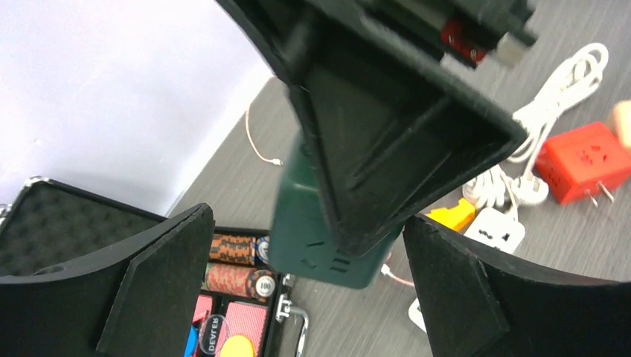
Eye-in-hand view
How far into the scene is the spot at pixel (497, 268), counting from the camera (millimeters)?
about 79mm
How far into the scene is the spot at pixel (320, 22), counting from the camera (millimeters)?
about 75mm
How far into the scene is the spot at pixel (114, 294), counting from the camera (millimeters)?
about 74mm
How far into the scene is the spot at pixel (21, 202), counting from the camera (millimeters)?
about 407mm
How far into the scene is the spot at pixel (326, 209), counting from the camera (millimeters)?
about 117mm
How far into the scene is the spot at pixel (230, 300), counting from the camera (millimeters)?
about 459mm
